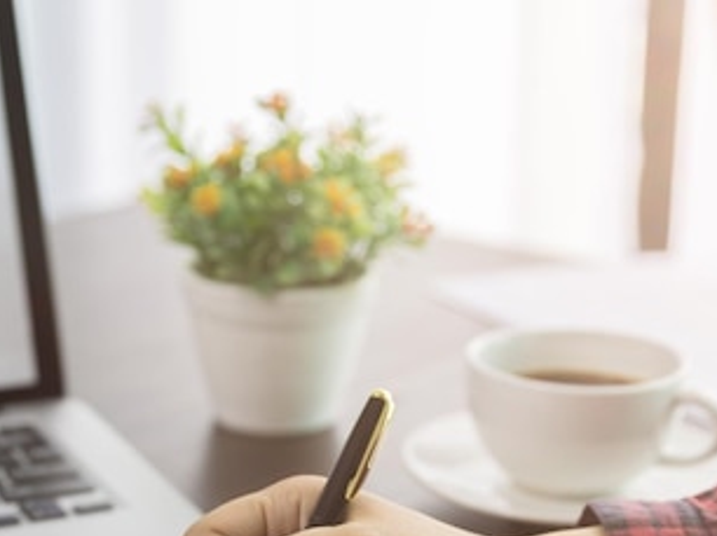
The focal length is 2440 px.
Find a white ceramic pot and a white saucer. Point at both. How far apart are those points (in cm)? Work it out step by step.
White ceramic pot: pixel (277, 352), depth ≈ 105.9 cm
White saucer: pixel (502, 497), depth ≈ 99.1 cm
Gap across the image ≈ 10.9 cm
Depth gap = 105.9 − 99.1 = 6.8 cm
Straight-line distance = √(gap across the image² + depth gap²) = √(10.9² + 6.8²) = 12.8 cm
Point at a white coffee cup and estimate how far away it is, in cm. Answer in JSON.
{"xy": [584, 408], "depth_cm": 96.3}
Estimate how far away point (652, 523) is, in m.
0.90
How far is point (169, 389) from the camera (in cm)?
113.7
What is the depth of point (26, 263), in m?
1.09
